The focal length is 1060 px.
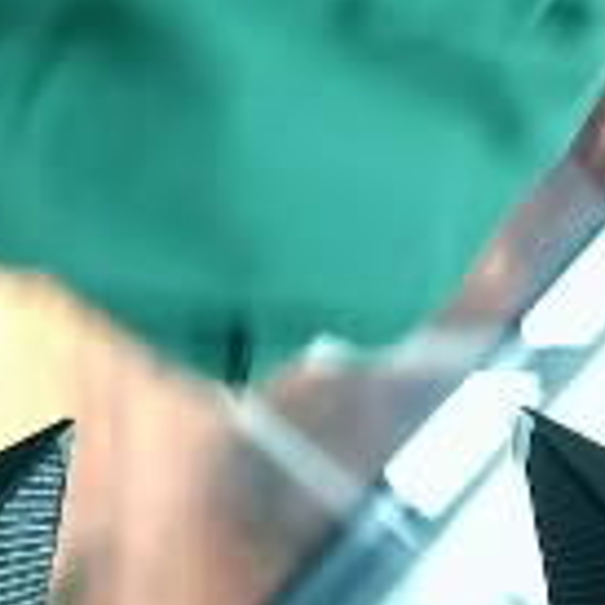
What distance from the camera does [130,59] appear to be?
31.8 centimetres

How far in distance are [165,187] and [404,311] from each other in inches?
4.02

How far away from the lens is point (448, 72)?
366 millimetres

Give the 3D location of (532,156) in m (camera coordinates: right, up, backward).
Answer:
(0.085, 0.054, -0.392)

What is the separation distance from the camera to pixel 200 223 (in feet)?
1.111

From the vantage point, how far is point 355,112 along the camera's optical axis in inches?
13.93

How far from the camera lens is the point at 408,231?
374 millimetres

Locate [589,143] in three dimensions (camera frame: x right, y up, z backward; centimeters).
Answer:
(10.9, 6.0, -40.3)

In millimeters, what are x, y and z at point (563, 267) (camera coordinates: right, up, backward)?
(101, 14, -412)

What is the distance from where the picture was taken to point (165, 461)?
14.11 inches

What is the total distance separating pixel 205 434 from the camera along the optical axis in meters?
0.362

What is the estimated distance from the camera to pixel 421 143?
0.368m

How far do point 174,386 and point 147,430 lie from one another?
17 millimetres

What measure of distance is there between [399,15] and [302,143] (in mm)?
55

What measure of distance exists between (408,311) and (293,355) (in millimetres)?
46

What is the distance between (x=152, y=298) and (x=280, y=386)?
5.9 centimetres

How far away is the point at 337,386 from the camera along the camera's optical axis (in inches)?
14.97

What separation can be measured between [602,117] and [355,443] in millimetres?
155
